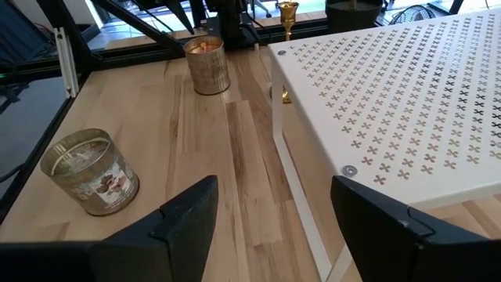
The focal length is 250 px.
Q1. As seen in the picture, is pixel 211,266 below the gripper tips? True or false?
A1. True.

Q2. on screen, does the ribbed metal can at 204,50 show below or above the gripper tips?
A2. In the image, the ribbed metal can at 204,50 is above the gripper tips.

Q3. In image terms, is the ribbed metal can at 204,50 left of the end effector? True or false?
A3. True

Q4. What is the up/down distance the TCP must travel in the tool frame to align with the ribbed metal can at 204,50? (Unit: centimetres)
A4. 4.7 cm up relative to the gripper axis.

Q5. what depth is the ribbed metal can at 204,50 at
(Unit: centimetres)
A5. About 49.4 cm.

